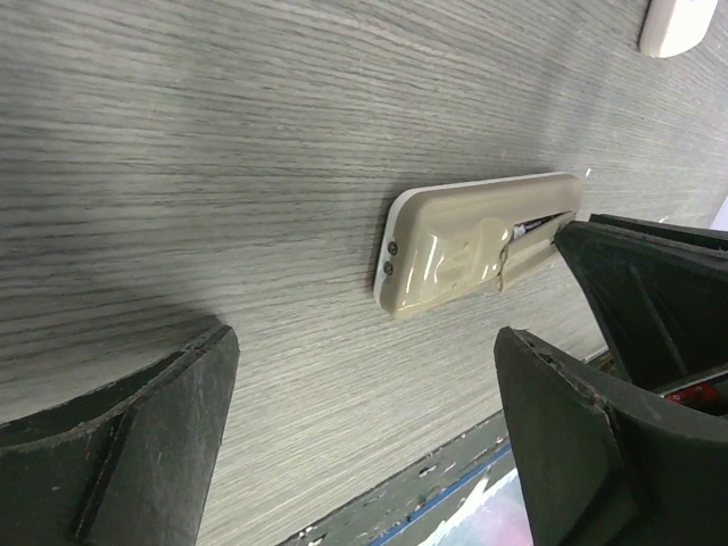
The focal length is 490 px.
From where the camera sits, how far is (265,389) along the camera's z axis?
0.176m

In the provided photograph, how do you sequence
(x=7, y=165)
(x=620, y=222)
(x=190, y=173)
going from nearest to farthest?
(x=7, y=165) → (x=190, y=173) → (x=620, y=222)

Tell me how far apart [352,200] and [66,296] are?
0.085 metres

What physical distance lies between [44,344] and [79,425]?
5.1 centimetres

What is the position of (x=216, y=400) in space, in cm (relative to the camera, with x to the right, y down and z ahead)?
(-3.7, 3.3, 12.6)

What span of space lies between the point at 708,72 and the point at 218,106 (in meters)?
0.389

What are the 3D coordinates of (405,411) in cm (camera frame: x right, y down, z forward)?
(2.2, 7.4, 26.2)

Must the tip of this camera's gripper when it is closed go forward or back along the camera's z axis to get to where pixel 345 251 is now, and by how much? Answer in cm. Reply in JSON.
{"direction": "forward", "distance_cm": 2.3}

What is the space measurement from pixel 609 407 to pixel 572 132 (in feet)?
0.669

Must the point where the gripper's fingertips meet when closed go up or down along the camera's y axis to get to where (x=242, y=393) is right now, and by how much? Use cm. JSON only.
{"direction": "down", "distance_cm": 2.2}

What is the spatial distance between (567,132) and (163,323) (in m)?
0.209

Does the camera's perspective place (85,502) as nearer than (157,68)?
Yes

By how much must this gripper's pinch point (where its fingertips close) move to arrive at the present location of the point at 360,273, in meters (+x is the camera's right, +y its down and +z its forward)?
(-0.004, -0.018, 0.034)

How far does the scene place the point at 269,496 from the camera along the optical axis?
0.210m

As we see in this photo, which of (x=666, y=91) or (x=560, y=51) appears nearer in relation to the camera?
(x=560, y=51)

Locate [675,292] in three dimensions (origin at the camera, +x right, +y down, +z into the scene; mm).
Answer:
(121, 8, 186)

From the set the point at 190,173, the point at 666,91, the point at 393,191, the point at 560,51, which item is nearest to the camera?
the point at 190,173

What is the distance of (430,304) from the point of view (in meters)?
0.189

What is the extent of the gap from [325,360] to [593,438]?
0.123 meters

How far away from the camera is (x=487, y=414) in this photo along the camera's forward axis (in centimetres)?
36.0

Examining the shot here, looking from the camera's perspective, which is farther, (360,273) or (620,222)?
(620,222)

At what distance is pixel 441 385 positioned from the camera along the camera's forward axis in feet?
0.916

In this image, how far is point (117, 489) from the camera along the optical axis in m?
0.078

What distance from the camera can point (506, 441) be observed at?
42.8 cm

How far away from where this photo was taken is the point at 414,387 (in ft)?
0.843

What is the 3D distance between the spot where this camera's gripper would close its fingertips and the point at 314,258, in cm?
3.3

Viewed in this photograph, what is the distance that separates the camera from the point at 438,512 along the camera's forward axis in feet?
1.222
